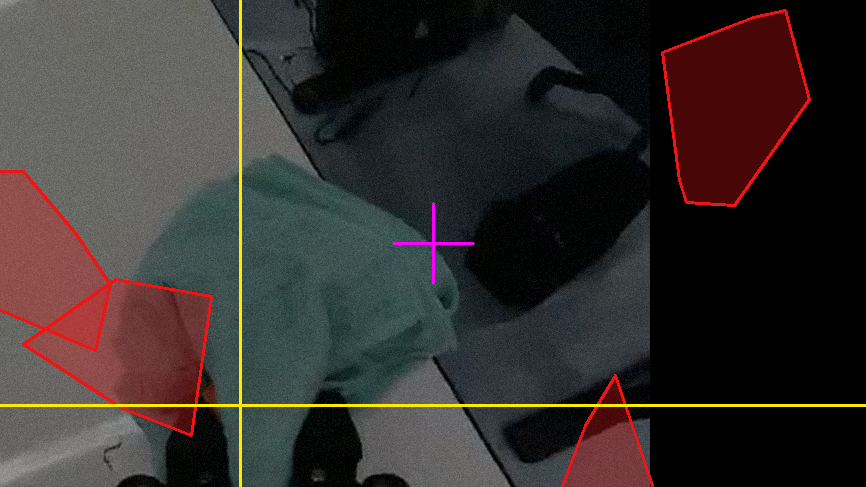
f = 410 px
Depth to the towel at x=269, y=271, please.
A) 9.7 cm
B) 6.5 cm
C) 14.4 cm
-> C
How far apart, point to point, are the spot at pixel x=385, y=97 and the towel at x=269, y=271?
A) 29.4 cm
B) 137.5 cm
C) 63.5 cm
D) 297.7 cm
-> B
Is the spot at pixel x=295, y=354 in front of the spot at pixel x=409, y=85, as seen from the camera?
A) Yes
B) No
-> A
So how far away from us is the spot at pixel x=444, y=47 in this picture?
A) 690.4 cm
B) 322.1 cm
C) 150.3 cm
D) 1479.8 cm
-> C
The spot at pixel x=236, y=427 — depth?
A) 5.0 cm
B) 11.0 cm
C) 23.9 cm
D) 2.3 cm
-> B
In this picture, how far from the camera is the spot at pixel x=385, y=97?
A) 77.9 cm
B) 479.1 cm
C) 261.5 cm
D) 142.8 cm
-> D
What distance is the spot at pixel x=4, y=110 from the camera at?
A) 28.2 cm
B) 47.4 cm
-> A
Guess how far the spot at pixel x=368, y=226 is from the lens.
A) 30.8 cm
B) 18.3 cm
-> B
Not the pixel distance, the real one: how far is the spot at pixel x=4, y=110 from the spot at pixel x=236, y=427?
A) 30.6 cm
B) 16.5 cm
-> A
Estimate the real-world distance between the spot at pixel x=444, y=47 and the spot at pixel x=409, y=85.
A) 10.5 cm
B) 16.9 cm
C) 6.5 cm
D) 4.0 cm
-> B
